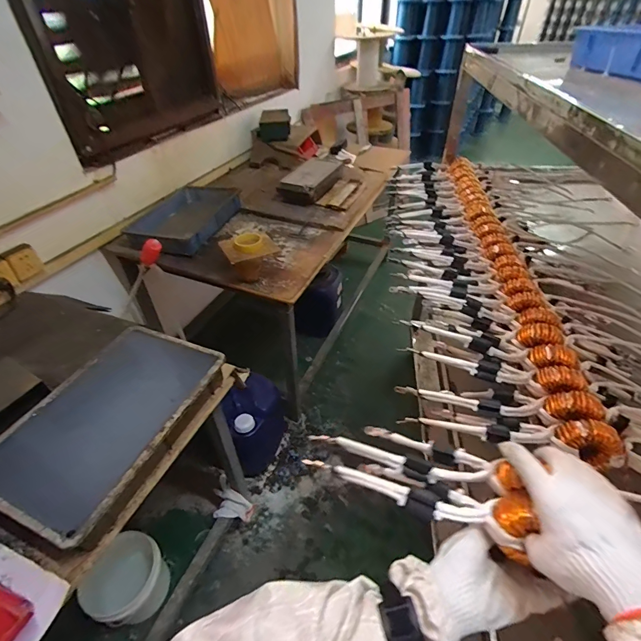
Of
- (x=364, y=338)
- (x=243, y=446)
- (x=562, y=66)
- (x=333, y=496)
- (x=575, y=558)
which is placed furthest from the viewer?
(x=364, y=338)

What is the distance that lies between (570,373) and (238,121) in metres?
2.035

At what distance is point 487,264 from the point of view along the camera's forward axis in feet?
2.881

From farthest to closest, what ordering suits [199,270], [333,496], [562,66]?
[333,496], [199,270], [562,66]

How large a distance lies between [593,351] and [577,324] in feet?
0.203

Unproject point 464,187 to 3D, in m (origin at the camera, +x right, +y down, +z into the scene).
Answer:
(0.470, -0.435, 1.193)

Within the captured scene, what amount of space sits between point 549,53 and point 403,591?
1.390 meters

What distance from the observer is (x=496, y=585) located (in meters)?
0.368

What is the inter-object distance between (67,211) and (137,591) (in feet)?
4.102

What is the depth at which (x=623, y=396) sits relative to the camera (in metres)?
0.608

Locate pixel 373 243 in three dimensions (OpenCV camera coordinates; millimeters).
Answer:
(390, -562, 2685)

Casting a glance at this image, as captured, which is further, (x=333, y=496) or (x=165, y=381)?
(x=333, y=496)

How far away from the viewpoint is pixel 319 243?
4.741 feet

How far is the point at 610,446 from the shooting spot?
1.636 feet

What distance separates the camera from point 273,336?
1.937m

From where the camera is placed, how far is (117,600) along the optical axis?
1.101 m

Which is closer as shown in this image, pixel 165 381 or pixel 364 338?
pixel 165 381

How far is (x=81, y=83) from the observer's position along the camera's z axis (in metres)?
1.361

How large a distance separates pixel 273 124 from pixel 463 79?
1.109 metres

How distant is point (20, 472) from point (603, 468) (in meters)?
1.049

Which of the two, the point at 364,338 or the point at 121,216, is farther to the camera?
the point at 364,338

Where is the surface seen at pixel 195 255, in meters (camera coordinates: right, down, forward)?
(-0.471, -0.244, 1.379)

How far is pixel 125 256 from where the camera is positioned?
1371 millimetres
